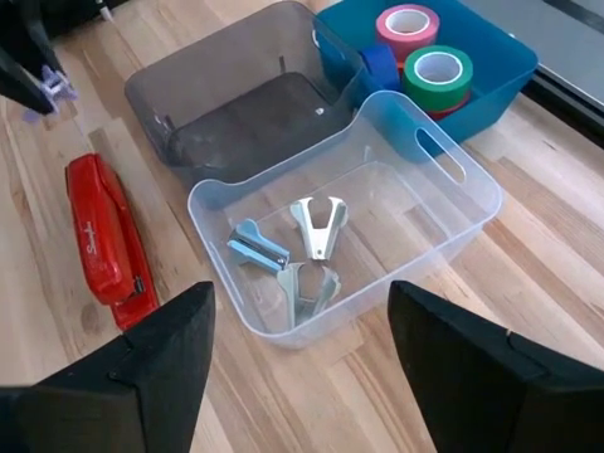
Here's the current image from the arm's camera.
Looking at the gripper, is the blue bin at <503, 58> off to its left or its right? Right.
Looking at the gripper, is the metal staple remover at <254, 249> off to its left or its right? Left.
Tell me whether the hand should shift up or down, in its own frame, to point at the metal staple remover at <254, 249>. Down.
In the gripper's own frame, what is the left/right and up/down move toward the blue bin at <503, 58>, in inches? Right: 7.9 inches, then up: 2.8 inches.
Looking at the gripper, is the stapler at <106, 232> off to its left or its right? Left.
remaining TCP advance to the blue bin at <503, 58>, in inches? 11.8 inches.
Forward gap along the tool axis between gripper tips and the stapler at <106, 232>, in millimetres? 221 millimetres.
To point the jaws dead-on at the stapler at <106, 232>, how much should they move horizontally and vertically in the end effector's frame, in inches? Left: 5.8 inches, then down: 2.7 inches.
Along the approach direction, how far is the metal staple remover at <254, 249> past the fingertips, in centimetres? 22.3 centimetres.
